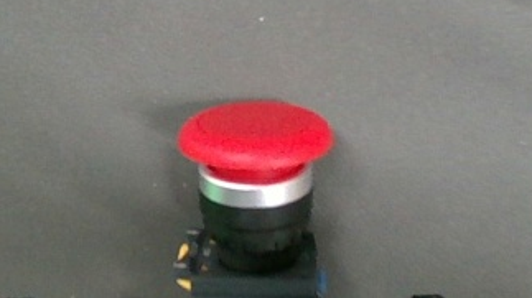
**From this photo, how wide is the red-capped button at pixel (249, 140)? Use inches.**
1.5

